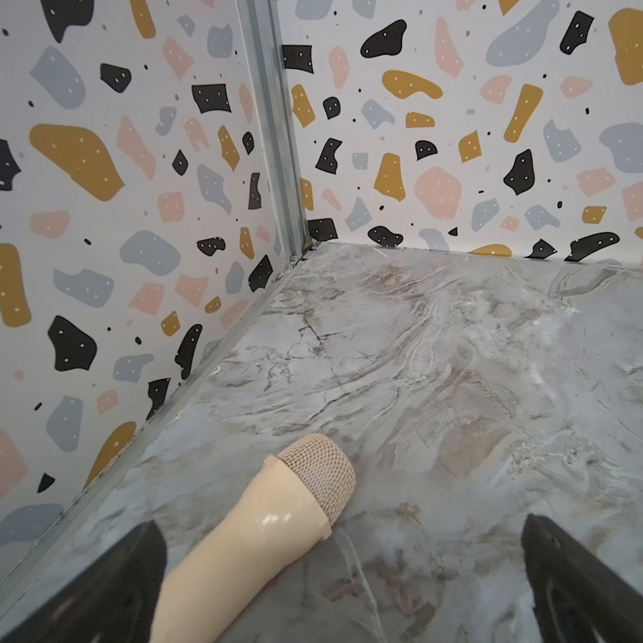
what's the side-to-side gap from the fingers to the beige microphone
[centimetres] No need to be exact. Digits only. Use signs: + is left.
+3
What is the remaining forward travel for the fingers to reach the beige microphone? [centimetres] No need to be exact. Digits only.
5
